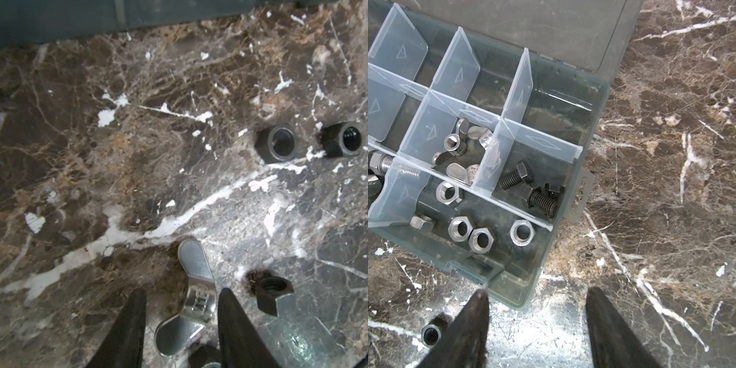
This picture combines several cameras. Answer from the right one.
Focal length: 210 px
<question>alignment move for the black nut at column 430, row 334?</question>
<answer>Jog 10.5 centimeters left and 13.0 centimeters down.</answer>
<question>Give the along-axis distance from the fingertip plane to the black nut at column 430, row 334.</question>
<answer>Approx. 5.8 centimeters.</answer>
